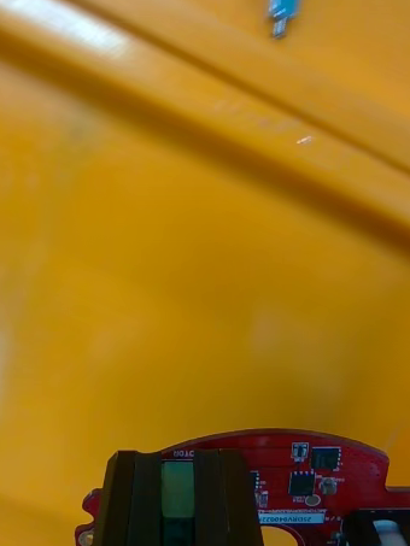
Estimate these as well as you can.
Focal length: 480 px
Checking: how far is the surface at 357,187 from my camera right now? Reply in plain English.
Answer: In this image, the depth of the surface at 357,187 is roughly 162 millimetres.
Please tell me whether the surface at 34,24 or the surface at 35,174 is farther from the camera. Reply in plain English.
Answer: As for the surface at 34,24 and the surface at 35,174, the farther away is the surface at 35,174.
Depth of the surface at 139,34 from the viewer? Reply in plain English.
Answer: In camera coordinates, the surface at 139,34 has a depth of 140 millimetres.
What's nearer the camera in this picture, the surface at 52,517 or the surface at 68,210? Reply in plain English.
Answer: The nearer to the camera, of the surface at 52,517 and the surface at 68,210, is the surface at 68,210.
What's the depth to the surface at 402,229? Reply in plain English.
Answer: The z-distance from the camera to the surface at 402,229 is 232 millimetres.
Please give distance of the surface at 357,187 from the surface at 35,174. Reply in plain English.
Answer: Measured in 3D, the distance from the surface at 357,187 to the surface at 35,174 is 139 millimetres.
